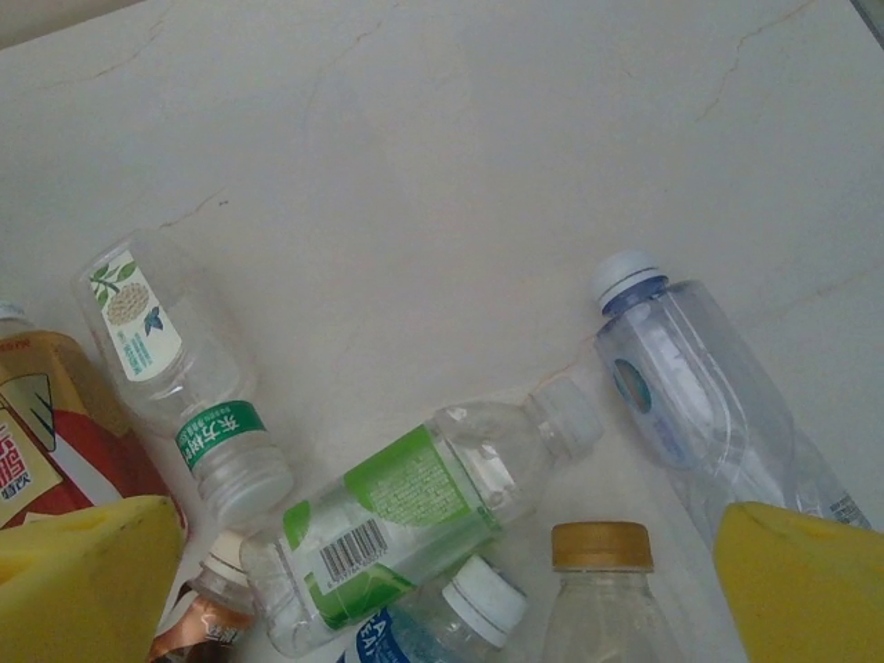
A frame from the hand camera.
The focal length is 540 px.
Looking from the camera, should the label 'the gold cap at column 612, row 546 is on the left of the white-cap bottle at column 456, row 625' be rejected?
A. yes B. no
A
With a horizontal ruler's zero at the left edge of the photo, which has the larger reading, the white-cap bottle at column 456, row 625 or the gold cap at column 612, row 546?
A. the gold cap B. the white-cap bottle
A
